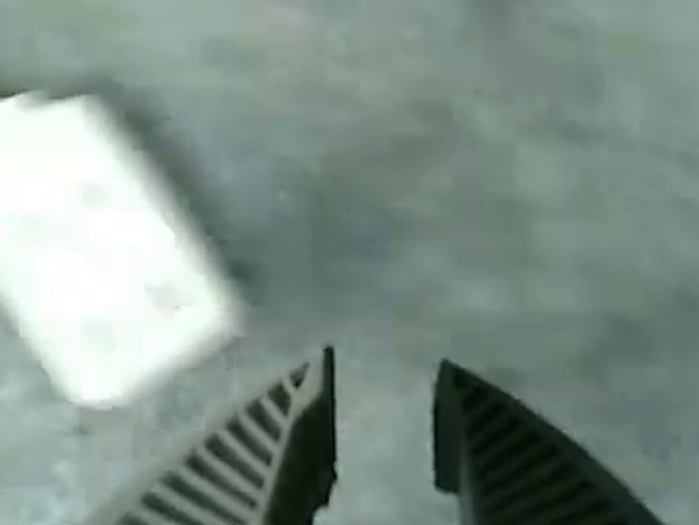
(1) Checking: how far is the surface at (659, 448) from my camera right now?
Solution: Roughly 14.9 centimetres.
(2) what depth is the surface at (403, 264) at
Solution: Roughly 15.9 centimetres.
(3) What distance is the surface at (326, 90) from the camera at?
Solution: Roughly 16.1 centimetres.
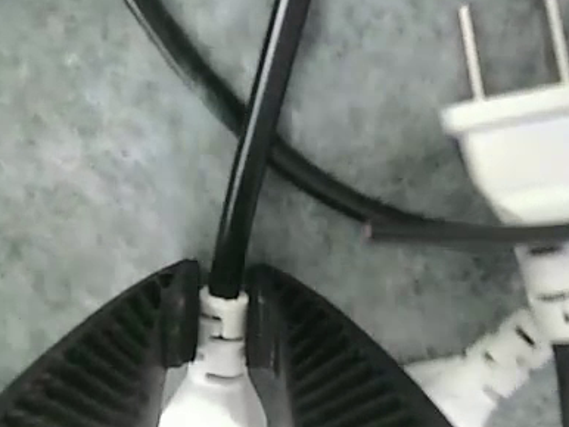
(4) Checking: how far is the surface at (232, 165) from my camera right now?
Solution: Roughly 11.2 centimetres.
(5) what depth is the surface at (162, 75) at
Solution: Roughly 10.6 centimetres.
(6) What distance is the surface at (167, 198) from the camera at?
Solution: Roughly 11.5 centimetres.
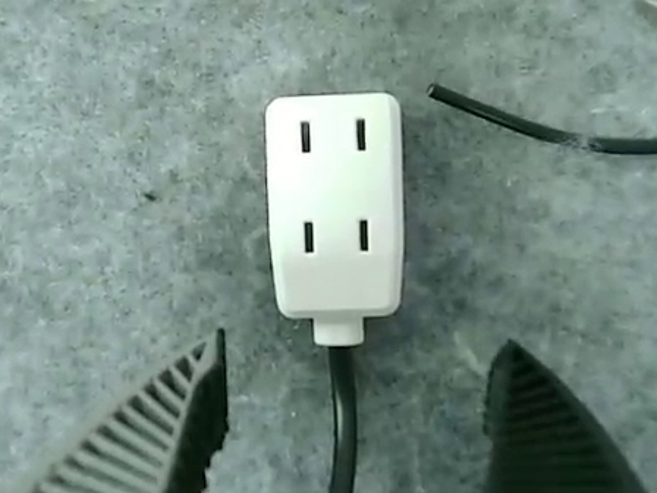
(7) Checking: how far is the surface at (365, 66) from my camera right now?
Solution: Roughly 17.1 centimetres.
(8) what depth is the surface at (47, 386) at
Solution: Roughly 15.8 centimetres.
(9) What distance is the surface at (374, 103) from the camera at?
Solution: Roughly 14.3 centimetres.
